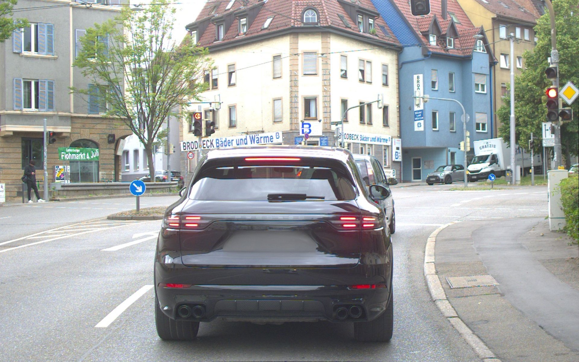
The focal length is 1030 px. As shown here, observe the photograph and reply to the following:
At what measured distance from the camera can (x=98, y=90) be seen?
192 ft

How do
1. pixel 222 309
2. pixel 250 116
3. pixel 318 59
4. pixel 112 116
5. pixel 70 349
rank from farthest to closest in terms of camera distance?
1. pixel 250 116
2. pixel 318 59
3. pixel 112 116
4. pixel 70 349
5. pixel 222 309

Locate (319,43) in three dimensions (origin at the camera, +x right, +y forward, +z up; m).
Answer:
(2.26, 74.08, 9.53)

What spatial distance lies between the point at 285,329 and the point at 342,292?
611 mm

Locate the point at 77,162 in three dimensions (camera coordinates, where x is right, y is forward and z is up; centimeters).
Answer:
(-1240, 6093, 86)

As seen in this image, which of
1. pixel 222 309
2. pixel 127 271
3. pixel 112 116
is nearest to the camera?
pixel 222 309

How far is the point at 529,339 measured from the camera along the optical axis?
8.80 meters

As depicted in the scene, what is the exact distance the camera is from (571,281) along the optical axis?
11.8 metres

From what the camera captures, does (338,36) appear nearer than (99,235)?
No

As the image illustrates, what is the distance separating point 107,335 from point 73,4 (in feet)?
175

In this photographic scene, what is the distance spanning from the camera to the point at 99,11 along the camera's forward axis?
62.2 m

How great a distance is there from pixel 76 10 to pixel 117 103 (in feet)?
20.1

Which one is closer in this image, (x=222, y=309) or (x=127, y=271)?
(x=222, y=309)

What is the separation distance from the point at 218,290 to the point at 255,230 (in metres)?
0.57

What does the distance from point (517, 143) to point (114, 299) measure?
2516 inches

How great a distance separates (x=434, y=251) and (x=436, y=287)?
14.6 feet

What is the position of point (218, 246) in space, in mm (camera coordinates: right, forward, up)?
(-526, 7894, -524)

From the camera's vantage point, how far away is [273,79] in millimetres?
76750

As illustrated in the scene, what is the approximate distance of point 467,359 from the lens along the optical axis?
8083 millimetres

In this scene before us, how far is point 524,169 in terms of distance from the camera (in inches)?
2689

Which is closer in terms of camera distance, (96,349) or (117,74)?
(96,349)

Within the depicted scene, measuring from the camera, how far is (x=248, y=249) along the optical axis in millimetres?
7781

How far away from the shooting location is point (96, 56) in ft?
189
